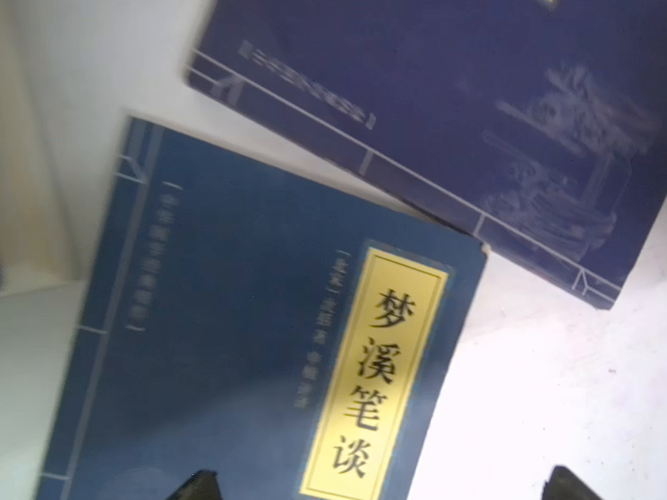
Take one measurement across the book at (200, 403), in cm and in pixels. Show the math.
Actual size ≈ 13.2 cm
Endpoints: (69, 361), (413, 471)
Apparent size = sqrt((413 - 69)^2 + (471 - 361)^2) = 361 px
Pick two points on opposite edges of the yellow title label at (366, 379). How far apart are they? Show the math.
Actual size ≈ 3.2 cm
Endpoints: (333, 369), (410, 393)
Apparent size = sqrt((410 - 333)^2 + (393 - 369)^2) = 81 px
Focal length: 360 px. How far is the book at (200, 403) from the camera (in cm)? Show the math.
Distance from the camera = focal length * actual size / apparent size = 360 * 13.2 / 361 = 13.2 cm
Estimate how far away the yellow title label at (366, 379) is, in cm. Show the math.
Distance from the camera = focal length * actual size / apparent size = 360 * 3.2 / 81 = 14.2 cm
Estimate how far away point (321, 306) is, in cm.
13.4
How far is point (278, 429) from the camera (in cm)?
13.8
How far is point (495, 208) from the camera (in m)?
0.136
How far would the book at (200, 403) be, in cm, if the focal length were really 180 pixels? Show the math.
Distance from the camera = focal length * actual size / apparent size = 180 * 13.2 / 361 = 6.6 cm
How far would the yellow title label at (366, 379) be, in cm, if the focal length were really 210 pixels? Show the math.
Distance from the camera = focal length * actual size / apparent size = 210 * 3.2 / 81 = 8.3 cm
